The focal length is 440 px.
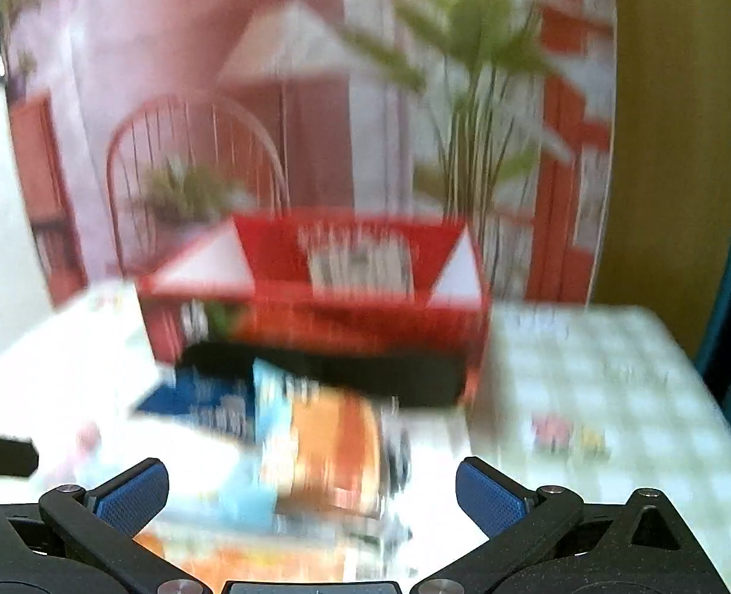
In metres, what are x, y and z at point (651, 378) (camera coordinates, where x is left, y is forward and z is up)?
(-0.371, 0.478, -0.089)

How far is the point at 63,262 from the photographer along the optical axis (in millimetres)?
990

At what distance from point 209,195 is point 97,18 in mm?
494

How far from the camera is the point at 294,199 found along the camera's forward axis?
0.78m

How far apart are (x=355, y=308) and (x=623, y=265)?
2.023 ft

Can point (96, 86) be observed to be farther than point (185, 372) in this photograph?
Yes

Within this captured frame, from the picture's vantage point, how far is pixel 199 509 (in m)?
0.25

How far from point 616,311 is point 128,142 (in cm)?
97.5

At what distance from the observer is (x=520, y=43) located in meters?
0.56

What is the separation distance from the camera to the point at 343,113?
687mm

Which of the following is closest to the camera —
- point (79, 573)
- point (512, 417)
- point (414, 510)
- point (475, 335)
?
point (79, 573)

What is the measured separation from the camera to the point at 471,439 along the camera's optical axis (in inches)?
15.79

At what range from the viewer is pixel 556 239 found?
2.240 feet

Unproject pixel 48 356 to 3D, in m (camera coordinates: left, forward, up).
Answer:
(0.447, 0.509, -0.071)

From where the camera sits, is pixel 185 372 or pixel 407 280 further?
pixel 407 280

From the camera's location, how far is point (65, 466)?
337mm

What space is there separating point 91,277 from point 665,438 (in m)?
1.21

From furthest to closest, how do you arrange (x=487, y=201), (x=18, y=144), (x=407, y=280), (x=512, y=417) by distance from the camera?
(x=18, y=144) → (x=487, y=201) → (x=407, y=280) → (x=512, y=417)

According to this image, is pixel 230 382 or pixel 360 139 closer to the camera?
pixel 230 382

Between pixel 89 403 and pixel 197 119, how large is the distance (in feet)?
1.83

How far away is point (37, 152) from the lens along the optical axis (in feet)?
2.80

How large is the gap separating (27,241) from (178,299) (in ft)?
3.56

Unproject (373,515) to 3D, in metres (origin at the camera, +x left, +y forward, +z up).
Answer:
(-0.007, 0.259, -0.138)
